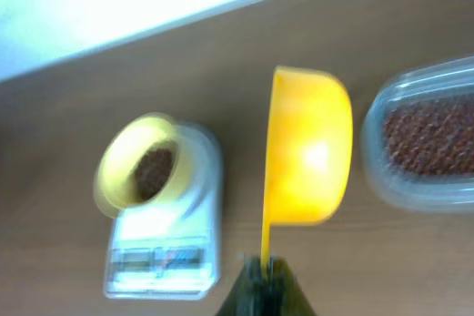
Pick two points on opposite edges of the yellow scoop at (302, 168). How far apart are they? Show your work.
True size ≈ 2.9 cm
Edge pixels: (266, 166), (349, 171)
Size in the image = √((349 - 266)² + (171 - 166)²) = 83 px
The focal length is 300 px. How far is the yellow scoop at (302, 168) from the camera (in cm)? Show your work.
Distance from the camera = focal length · true size / size in the image = 300 · 2.9 / 83 = 10.5 cm
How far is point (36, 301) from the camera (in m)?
0.447
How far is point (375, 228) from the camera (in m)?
0.320
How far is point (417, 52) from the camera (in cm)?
37.8
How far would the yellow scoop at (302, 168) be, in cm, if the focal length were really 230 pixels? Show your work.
Distance from the camera = focal length · true size / size in the image = 230 · 2.9 / 83 = 8.0 cm
